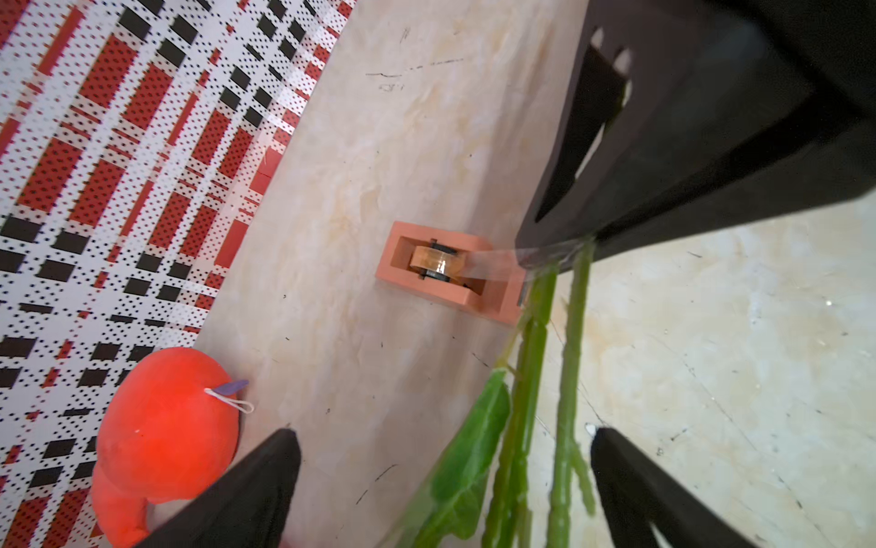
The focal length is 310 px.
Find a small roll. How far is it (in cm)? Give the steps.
Location: (430, 259)
Edges: (412, 254), (462, 268)
Size in pixels = √((462 - 412)² + (268 - 254)²) = 52 px
True size ≈ 3.5 cm
Distance from the camera = focal length × true size / size in pixels = 310 × 3.5 / 52 = 20.9 cm
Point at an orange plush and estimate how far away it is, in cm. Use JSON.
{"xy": [169, 429], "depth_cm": 25.8}
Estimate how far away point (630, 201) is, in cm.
7.0
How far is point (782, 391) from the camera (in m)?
0.158
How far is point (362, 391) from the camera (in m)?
0.271
